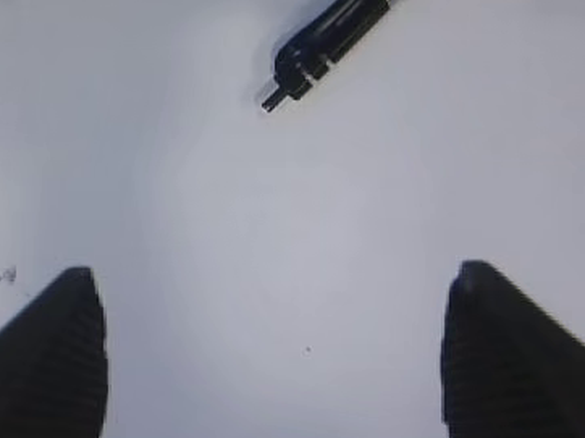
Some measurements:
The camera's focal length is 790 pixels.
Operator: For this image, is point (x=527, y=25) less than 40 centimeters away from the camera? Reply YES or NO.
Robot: YES
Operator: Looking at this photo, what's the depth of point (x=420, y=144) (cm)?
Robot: 26.7 centimeters
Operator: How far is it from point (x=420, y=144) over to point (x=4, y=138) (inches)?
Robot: 5.5 inches
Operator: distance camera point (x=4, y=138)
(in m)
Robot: 0.260 meters
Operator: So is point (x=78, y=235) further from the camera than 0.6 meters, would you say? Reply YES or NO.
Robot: NO
